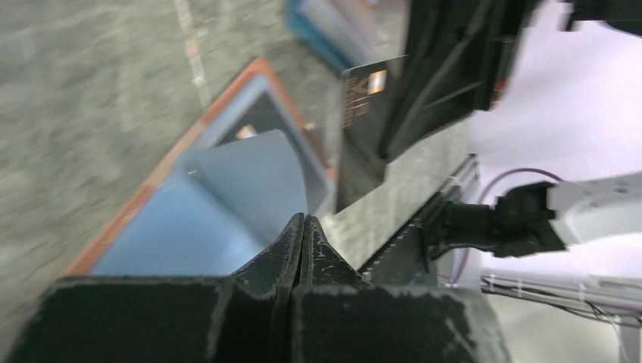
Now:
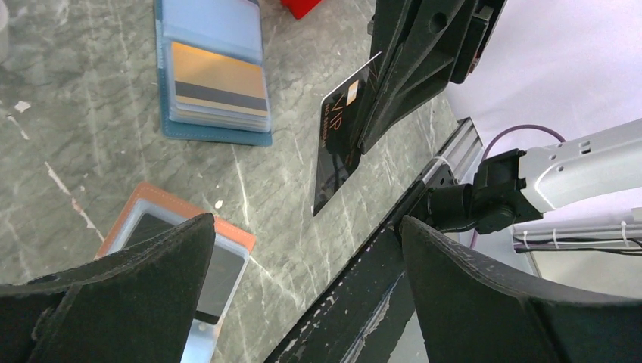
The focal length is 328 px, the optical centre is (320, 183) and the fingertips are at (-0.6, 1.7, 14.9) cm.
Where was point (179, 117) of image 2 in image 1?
[302, 13]
